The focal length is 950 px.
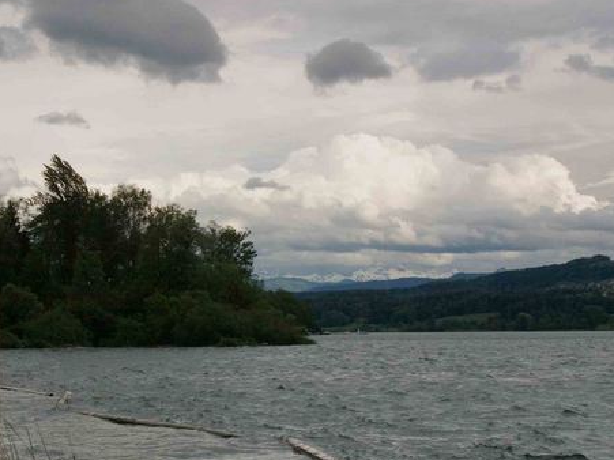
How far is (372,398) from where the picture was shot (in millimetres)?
33204

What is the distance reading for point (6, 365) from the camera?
165 feet

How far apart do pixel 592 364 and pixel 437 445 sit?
4149 cm

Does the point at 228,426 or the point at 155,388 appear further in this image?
the point at 155,388

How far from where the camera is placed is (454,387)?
129 feet

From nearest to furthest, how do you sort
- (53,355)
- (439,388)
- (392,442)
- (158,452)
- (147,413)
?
(158,452), (392,442), (147,413), (439,388), (53,355)

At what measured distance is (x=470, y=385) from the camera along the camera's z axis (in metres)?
40.2

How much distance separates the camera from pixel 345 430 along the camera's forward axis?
75.7 ft

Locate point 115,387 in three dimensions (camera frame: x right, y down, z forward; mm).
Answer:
(-7335, 6018, 35702)

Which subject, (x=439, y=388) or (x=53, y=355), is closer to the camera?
(x=439, y=388)

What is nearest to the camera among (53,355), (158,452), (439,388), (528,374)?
(158,452)

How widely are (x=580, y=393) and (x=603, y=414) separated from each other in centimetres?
807

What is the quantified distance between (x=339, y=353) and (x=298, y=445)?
191 feet

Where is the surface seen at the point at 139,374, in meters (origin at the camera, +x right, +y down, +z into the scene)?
(-7.76, 6.73, 43.42)

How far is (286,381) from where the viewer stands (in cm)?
3994

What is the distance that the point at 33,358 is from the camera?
59.1 meters

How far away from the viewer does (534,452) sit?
64.4 ft

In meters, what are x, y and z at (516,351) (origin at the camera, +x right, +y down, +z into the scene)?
(17.53, 10.26, 80.87)

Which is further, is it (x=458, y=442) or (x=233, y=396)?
(x=233, y=396)

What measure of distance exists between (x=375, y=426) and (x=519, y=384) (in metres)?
19.3

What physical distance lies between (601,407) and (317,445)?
1406 cm

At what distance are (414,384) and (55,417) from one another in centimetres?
2121

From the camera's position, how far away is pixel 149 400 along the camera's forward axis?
30.3 metres
